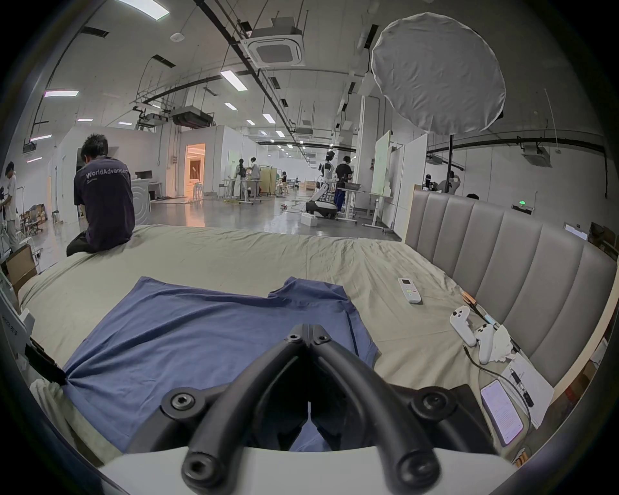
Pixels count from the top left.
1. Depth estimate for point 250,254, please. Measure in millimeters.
It's roughly 717 mm from the lens.
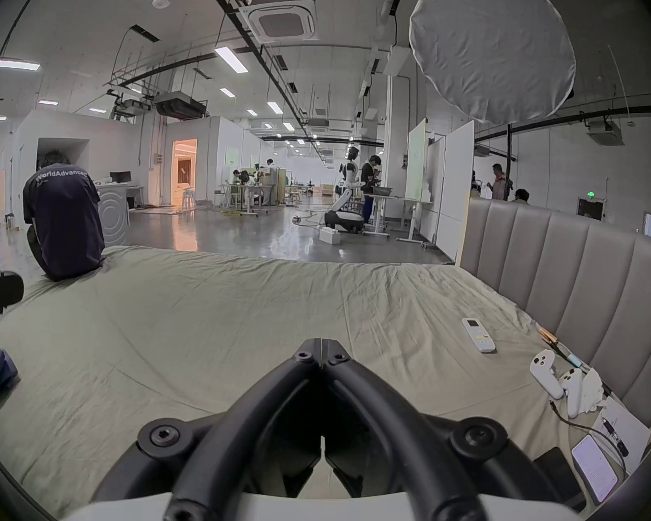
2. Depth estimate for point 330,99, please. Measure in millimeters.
It's roughly 6522 mm from the lens.
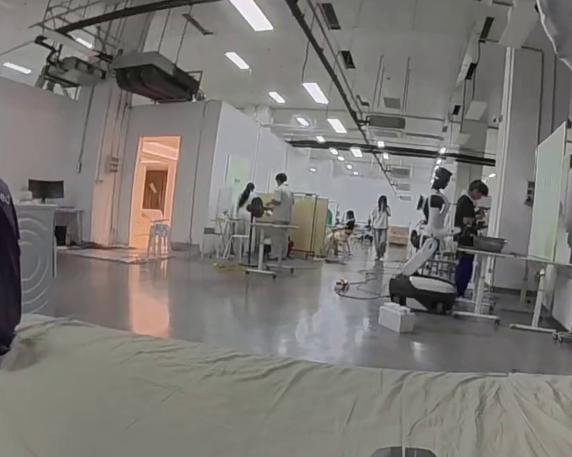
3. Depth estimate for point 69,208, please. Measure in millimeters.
It's roughly 7121 mm from the lens.
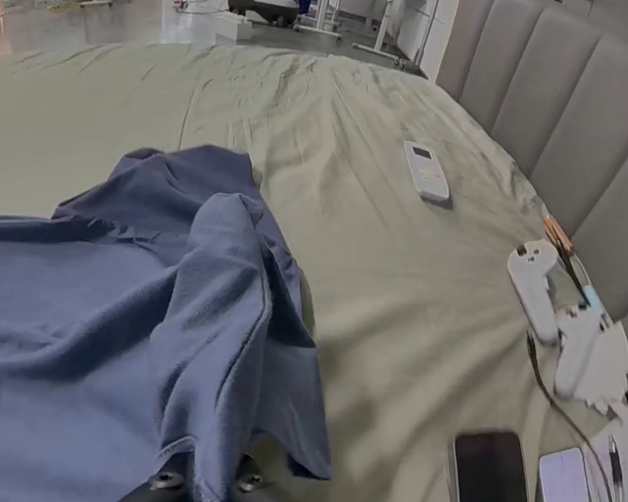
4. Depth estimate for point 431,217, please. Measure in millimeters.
It's roughly 442 mm from the lens.
